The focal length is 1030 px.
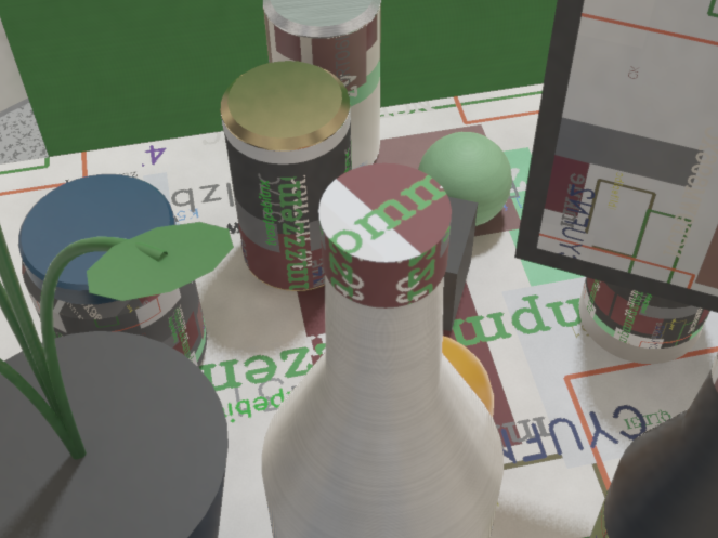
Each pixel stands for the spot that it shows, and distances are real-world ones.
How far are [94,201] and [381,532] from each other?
0.271 meters

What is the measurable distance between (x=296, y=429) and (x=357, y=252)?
89mm

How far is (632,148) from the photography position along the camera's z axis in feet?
1.240

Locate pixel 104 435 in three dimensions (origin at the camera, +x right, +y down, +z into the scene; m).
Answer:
(-0.103, 0.068, 0.418)

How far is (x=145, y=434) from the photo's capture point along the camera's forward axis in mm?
418

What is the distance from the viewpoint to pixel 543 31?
3.383 ft

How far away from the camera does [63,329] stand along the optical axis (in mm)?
494

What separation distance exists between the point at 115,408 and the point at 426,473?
18.5 centimetres

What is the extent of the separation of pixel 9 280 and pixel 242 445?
0.235 m

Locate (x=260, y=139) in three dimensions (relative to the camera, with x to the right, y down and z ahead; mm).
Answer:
(-48, -64, 505)

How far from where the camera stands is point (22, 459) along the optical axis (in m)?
0.411

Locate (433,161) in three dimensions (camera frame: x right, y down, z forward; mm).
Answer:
(43, -62, 595)

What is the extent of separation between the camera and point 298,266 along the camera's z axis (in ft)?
1.888

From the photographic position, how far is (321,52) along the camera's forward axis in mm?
566

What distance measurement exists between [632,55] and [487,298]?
0.262m

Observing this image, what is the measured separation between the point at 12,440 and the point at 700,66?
0.298 meters

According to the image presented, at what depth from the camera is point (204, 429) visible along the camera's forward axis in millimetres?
419

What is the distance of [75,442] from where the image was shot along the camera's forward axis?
0.401 m
